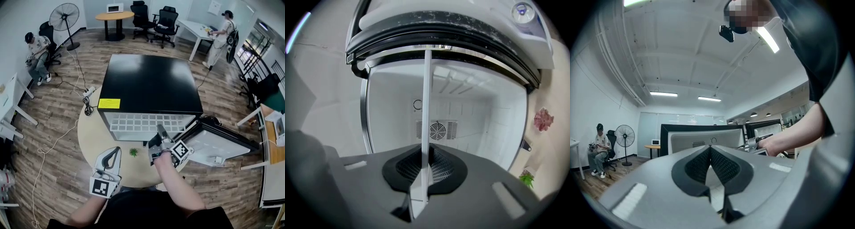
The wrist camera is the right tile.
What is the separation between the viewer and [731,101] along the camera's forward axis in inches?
206.38

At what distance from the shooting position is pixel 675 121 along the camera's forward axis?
12.538 ft

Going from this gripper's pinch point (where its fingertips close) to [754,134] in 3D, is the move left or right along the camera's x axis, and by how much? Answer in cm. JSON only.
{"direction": "right", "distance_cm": 23.3}

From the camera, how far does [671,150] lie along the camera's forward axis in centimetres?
17.8

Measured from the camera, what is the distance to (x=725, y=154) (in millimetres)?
79

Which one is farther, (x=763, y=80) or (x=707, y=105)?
(x=707, y=105)

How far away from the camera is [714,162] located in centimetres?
9.5

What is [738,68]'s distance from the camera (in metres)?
2.76

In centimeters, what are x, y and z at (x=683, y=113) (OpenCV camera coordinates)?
(-194.3, -9.1, 429.1)

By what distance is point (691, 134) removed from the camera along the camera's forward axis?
0.22 metres

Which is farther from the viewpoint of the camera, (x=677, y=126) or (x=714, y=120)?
(x=714, y=120)

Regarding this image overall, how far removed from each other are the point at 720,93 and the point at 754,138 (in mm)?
4626

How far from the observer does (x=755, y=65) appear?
2.45 m

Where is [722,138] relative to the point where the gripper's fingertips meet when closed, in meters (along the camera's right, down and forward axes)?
(0.070, 0.143, 0.407)

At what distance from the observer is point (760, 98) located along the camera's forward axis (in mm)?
3268

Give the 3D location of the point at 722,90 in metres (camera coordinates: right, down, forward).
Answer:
(0.699, -1.597, 4.446)

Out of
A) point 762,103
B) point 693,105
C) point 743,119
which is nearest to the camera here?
point 762,103

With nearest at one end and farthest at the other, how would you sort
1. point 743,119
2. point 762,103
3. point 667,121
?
point 762,103 → point 667,121 → point 743,119

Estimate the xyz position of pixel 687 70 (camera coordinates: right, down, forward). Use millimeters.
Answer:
(-1161, -2033, 2696)

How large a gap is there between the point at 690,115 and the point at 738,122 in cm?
386.2

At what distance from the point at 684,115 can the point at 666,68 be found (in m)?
2.84

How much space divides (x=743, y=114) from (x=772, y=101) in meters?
2.20

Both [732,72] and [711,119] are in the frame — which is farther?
[711,119]

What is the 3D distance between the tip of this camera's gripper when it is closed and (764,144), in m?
0.17

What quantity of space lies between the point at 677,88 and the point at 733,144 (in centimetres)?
420.4

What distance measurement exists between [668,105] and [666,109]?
1.049 ft

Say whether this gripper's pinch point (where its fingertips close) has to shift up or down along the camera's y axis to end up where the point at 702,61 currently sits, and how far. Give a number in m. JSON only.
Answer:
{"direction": "up", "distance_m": 2.271}
